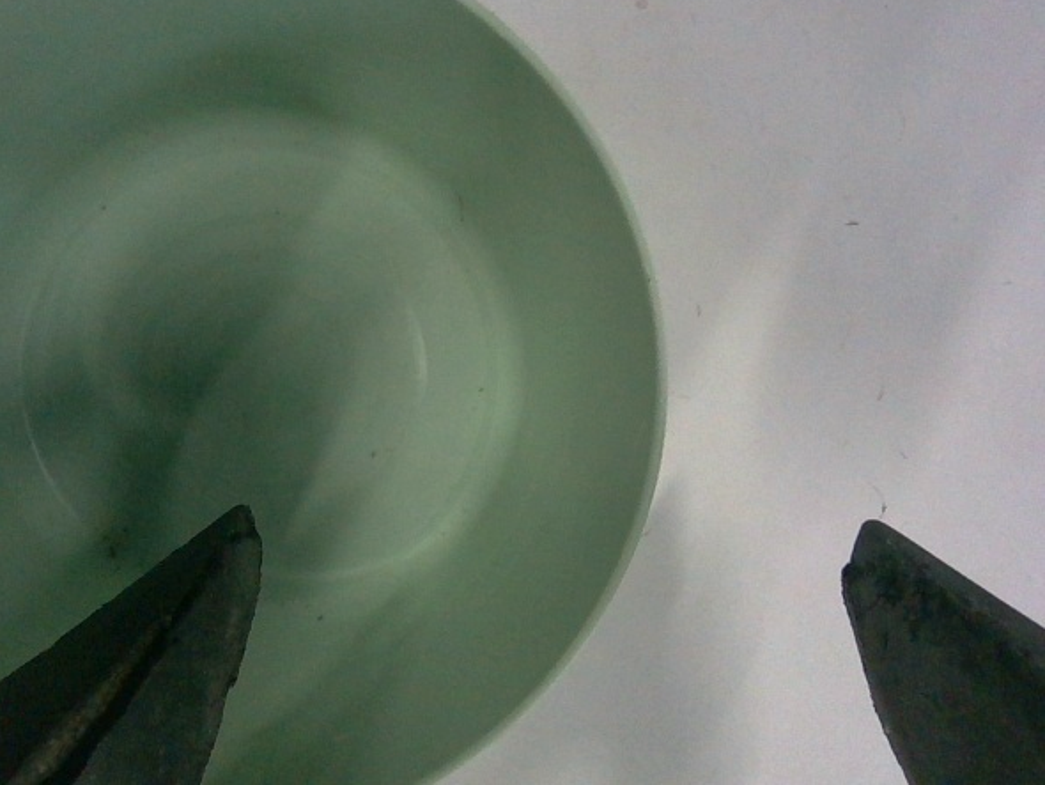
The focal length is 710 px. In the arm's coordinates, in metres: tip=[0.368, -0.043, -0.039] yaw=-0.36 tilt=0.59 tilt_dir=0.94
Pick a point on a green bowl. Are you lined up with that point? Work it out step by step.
Green bowl: at (275, 243)
Spot straight below the gripper: (516, 506)
Error right in the picture ≈ -0.044 m
Error up in the picture ≈ 0.046 m
Picture right, in the arm's axes = (cos(yaw), sin(yaw)) = (cos(-0.36), sin(-0.36)) = (0.936, -0.352)
Picture up, in the arm's axes = (-sin(yaw), cos(yaw)) = (0.352, 0.936)
Move = error right × picture right + error up × picture up = -0.044 × (0.936, -0.352) + 0.046 × (0.352, 0.936) = (-0.025, 0.059) m
New position = tip + move = (0.368, -0.043) + (-0.025, 0.059) = (0.343, 0.016) m
Distance to move = √((-0.025)² + 0.059²) = 0.064 m
Lined up (within 0.02 m)? 0.064 ≥ 0.02, so no
